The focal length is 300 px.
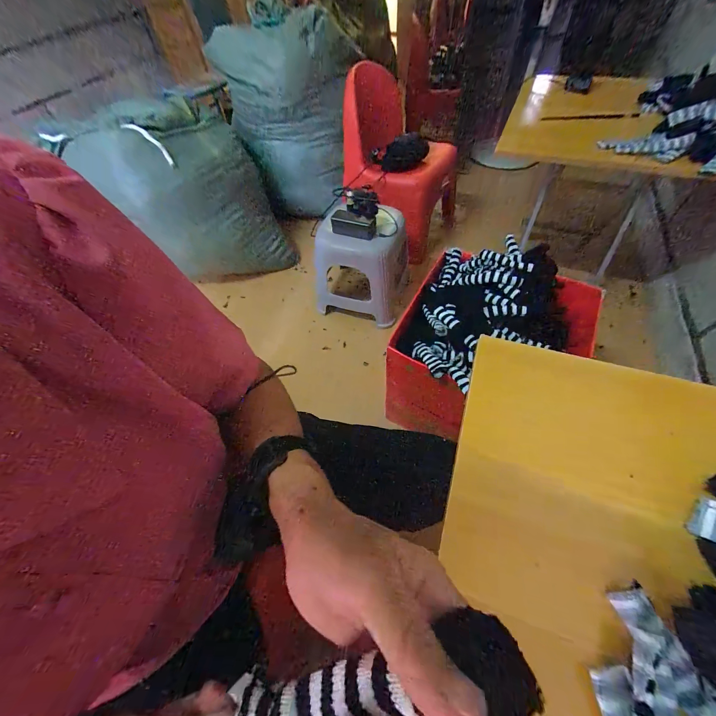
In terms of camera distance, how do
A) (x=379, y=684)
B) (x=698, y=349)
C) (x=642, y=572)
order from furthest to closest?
1. (x=698, y=349)
2. (x=642, y=572)
3. (x=379, y=684)

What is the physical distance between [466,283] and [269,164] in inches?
50.99

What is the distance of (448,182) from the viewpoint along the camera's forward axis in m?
1.31

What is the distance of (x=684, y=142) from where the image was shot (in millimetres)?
665

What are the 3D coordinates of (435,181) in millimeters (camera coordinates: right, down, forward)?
(319, -731, 1249)

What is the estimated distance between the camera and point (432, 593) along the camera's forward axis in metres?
0.14

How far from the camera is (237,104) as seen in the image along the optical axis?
134.3cm

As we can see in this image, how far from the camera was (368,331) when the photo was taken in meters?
1.10

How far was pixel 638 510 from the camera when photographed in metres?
0.30

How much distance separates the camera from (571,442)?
333 mm

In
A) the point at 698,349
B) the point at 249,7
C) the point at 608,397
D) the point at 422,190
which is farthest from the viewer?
the point at 249,7

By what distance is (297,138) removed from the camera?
1.33 metres

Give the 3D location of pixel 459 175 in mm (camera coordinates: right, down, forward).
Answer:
(480, -859, 1422)

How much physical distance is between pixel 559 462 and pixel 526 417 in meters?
0.06

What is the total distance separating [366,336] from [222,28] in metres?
1.35

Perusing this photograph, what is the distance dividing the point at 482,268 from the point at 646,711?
61.4 centimetres

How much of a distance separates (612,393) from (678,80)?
41.68 inches

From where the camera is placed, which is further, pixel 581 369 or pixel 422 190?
pixel 422 190

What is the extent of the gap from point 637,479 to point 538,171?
51.93 inches

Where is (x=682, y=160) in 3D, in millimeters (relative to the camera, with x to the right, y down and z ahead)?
(721, -440, 670)

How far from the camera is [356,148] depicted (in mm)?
1250

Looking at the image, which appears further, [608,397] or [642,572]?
[608,397]

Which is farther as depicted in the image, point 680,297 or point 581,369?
point 680,297
